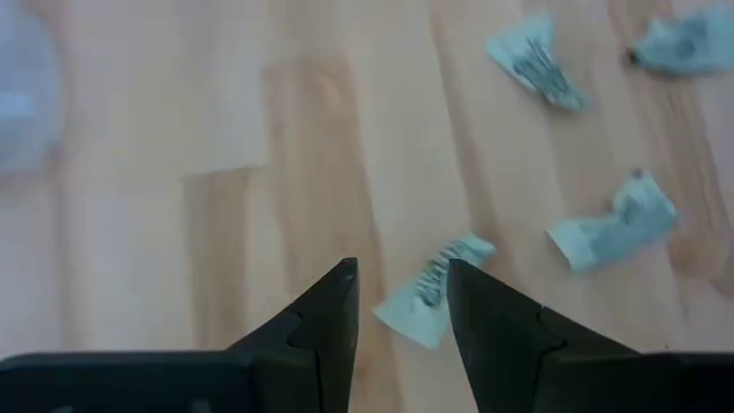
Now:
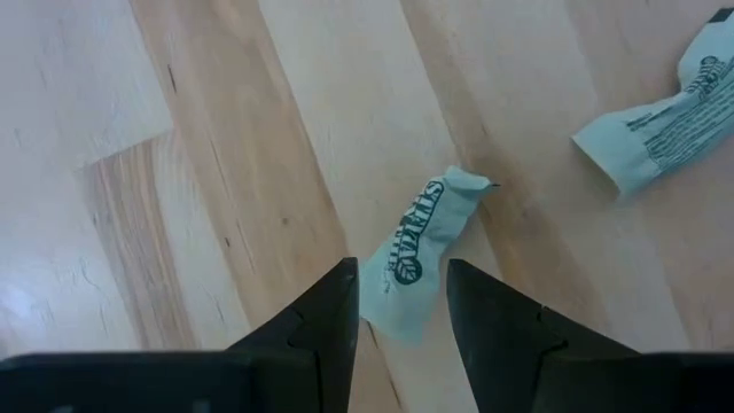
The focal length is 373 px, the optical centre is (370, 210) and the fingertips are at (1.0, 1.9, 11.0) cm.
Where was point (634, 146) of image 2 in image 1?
[583, 241]
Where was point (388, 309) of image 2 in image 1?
[414, 324]
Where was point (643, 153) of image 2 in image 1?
[589, 247]
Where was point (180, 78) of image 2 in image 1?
[283, 126]
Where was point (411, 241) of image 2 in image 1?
[436, 277]
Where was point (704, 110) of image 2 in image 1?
[626, 229]
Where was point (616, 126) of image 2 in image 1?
[573, 227]
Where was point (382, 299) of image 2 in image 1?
[409, 317]
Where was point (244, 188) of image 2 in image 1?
[316, 221]
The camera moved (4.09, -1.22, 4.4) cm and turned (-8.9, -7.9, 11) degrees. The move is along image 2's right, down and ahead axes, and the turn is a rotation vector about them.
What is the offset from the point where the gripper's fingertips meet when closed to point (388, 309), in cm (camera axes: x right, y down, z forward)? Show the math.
Same point in image 1: (414, 324)
Lens distortion: small
Corrected for the turn = (414, 324) rotated by (8.9, 7.9, -11) degrees = (480, 250)
Disparity in x = 480 - 388 = 92 px
Pixels from centre = 480 - 370 = 110 px
Depth = (focal length × move right - pixels from centre × move ahead) / disparity = (373 × 4.09 - 110 × 4.4) / 92 = (1525.57 - 484) / 92 = 1041.57 / 92 = 11.3 cm
Right of the camera = (x - centre x) × depth / focal length = (388 - 370) × 11.3 / 373 = 0.5 cm
Down from the camera = (y - centre y) × depth / focal length = (309 - 210) × 11.3 / 373 = 3.0 cm
From the fingertips = (right, down, depth) - fingertips = (0.5, 3.0, 11.3) - (1.0, 1.9, 11.0) = (-0.5, 1.1, 0.3) cm
Would the fingertips close on that exact spot? maybe
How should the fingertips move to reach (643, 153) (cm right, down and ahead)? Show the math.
Same point in image 1: (589, 247)
Lens distortion: small
Corrected for the turn = (589, 247) rotated by (8.9, 7.9, -11) degrees = (664, 138)
Disparity in x = 664 - 643 = 21 px
Pixels from centre = 664 - 370 = 294 px
Depth = (focal length × move right - pixels from centre × move ahead) / disparity = (373 × 4.09 - 294 × 4.4) / 21 = (1525.57 - 1293.6) / 21 = 231.97 / 21 = 11.0 cm
Right of the camera ≈ 8.2 cm
Down from the camera ≈ -1.7 cm
From the fingertips = (right, down, depth) - fingertips = (8.2, -1.7, 11.0) - (1.0, 1.9, 11.0) = (7.2, -3.6, 0.0) cm
Would the fingertips close on that exact spot? no
